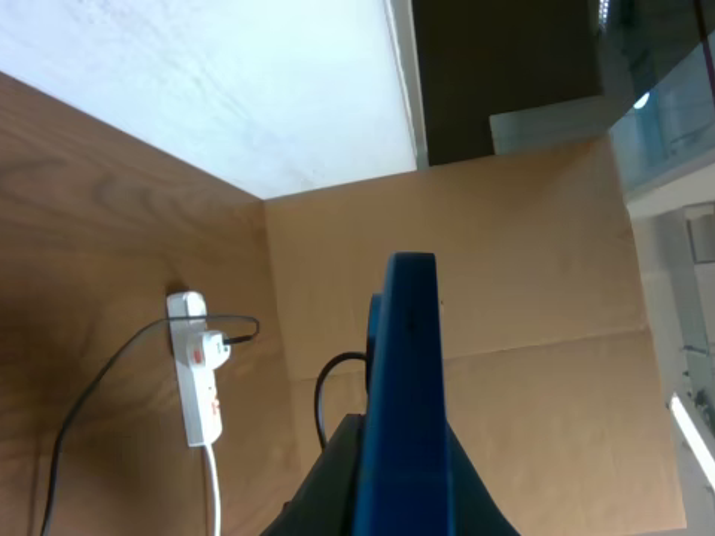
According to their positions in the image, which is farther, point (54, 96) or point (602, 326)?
point (602, 326)

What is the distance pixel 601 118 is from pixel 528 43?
0.311 meters

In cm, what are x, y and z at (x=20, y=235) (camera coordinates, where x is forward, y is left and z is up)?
(46.2, 30.4, 2.9)

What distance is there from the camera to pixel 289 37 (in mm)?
474

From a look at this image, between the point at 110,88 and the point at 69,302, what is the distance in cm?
22.7

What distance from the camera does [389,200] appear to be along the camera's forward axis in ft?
3.420

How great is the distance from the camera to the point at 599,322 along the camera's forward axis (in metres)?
0.937

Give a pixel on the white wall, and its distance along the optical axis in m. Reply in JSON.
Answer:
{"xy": [188, 75], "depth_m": 0.522}

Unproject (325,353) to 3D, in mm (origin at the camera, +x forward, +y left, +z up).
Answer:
(1058, 67, -185)

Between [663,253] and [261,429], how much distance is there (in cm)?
311.3

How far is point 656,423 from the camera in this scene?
2.980 ft

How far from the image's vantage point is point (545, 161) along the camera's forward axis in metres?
0.970

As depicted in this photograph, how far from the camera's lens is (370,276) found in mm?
1045

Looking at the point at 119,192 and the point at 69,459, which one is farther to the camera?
the point at 119,192

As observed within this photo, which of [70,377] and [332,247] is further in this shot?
[332,247]

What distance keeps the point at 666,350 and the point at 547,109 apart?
2.774 m

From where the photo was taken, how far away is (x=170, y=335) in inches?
26.38

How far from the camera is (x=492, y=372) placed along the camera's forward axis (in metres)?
0.982
